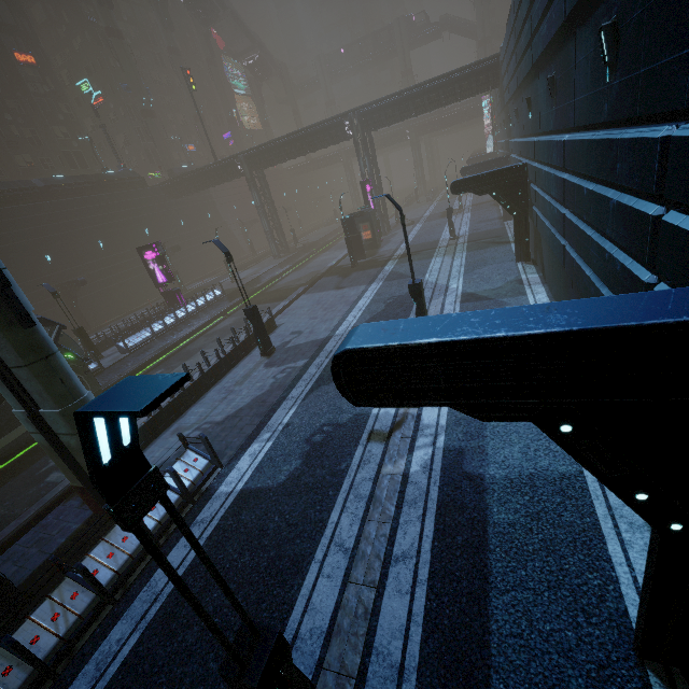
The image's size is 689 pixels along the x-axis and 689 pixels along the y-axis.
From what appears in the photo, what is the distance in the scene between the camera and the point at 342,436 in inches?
388

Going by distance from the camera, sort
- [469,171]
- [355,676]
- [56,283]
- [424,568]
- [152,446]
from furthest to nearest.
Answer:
[56,283]
[469,171]
[152,446]
[424,568]
[355,676]

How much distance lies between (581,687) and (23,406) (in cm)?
1099

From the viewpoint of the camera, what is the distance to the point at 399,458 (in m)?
8.55

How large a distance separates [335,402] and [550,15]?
494 inches

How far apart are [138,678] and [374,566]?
430cm

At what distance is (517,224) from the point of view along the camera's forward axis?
18.2 metres

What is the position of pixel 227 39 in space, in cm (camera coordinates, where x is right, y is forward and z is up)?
(-2077, 6125, 5426)

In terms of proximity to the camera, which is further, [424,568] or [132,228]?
[132,228]

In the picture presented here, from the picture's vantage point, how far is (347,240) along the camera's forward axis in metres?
27.3

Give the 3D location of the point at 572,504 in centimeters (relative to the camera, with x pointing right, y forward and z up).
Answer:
(425, 644, -299)

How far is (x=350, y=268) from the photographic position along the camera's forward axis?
28391 mm

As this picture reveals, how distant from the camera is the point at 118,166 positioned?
133 ft

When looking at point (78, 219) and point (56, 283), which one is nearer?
point (56, 283)

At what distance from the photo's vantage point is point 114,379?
20.4 metres

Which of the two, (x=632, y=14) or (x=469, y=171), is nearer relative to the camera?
(x=632, y=14)

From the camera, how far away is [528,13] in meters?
13.1

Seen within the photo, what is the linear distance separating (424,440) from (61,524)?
10.4 m

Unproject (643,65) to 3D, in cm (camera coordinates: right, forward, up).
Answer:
(434, 501, 406)

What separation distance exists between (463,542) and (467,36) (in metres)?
87.9

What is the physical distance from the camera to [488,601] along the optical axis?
17.8 feet

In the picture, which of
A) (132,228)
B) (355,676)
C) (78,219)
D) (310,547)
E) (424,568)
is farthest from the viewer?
(132,228)

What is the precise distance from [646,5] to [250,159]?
130 ft
